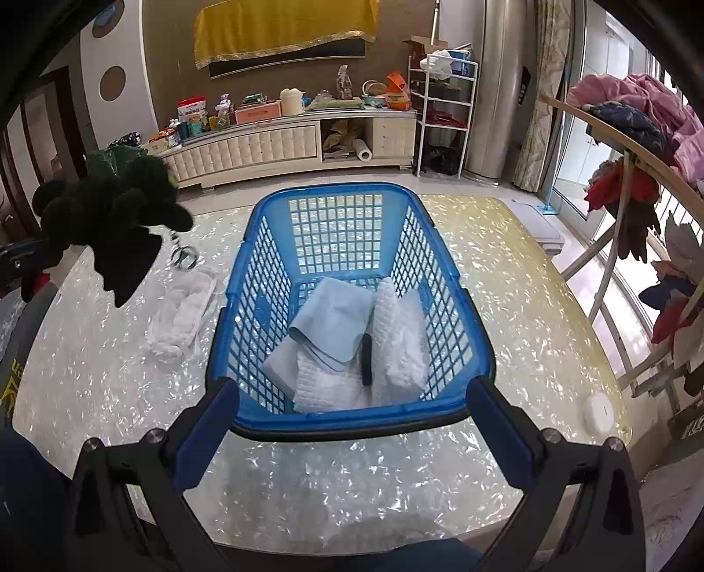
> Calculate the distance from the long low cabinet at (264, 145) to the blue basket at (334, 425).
About 1635 mm.
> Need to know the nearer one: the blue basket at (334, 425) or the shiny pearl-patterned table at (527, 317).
The blue basket, I think.
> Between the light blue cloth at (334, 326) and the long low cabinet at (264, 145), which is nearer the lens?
It looks like the light blue cloth is nearer.
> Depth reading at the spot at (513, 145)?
The camera is 1401 mm from the spot at (513, 145).
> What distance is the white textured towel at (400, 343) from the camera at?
Somewhere near 209 mm.
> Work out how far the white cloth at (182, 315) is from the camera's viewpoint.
That's 309 mm.
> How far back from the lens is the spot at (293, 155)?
Roughly 1425 mm.
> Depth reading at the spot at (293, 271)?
Looks like 353 mm.
